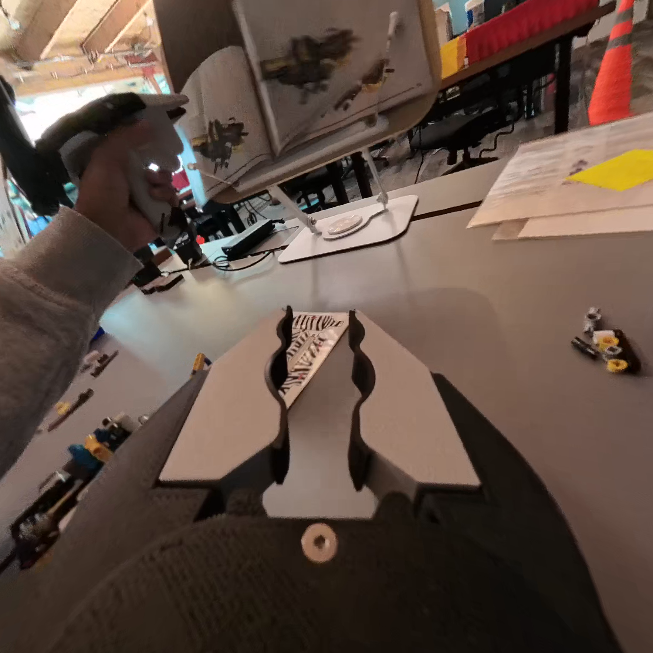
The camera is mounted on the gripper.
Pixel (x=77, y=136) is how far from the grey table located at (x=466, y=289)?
About 14.8in

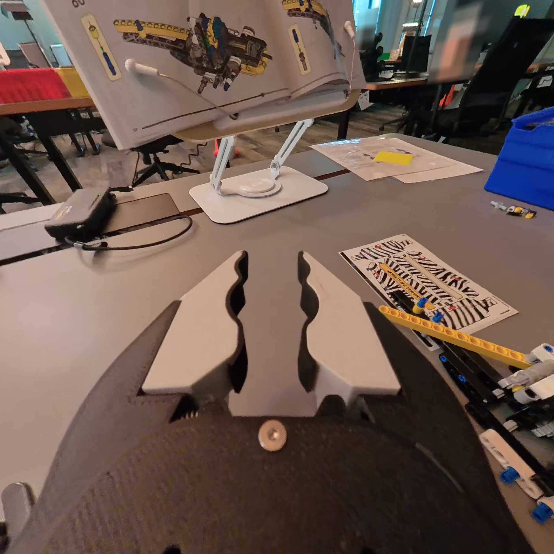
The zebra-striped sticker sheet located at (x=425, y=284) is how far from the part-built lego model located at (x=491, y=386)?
About 4.4in

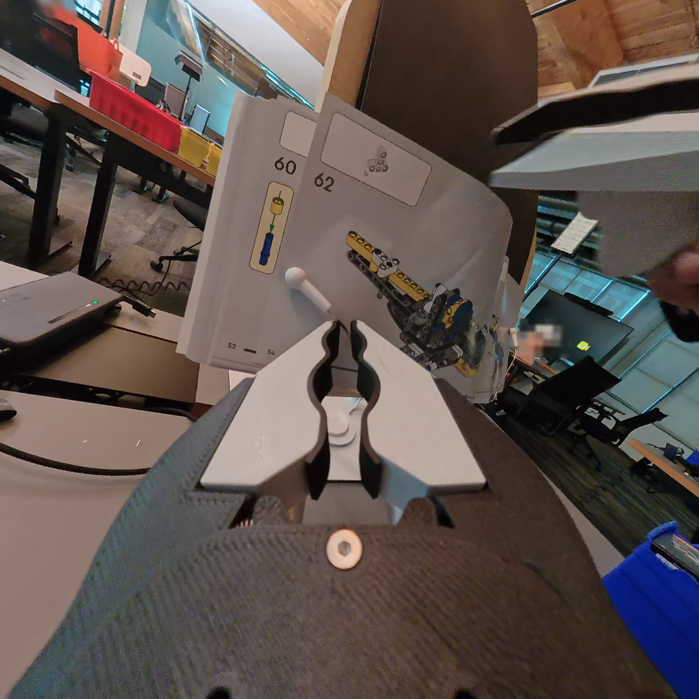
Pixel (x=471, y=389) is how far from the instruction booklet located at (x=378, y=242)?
About 5.4in

